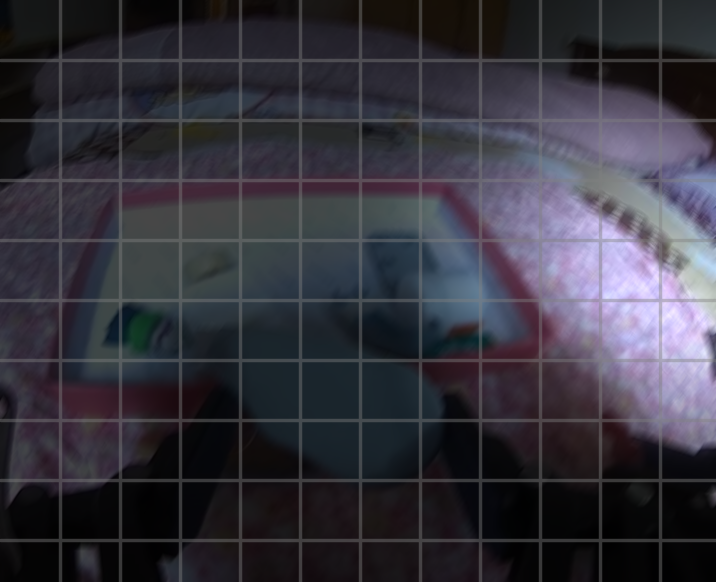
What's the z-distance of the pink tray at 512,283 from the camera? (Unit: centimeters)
24.9
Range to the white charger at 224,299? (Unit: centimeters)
20.2
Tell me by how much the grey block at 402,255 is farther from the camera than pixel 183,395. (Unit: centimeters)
12.4
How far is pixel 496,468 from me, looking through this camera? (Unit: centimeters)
7.9
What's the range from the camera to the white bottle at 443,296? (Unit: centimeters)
20.7
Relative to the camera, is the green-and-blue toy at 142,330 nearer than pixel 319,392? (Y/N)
N
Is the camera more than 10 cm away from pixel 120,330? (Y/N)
Y
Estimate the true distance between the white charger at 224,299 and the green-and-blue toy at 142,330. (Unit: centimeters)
4.9
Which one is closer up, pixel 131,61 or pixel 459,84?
pixel 131,61
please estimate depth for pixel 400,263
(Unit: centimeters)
27.5
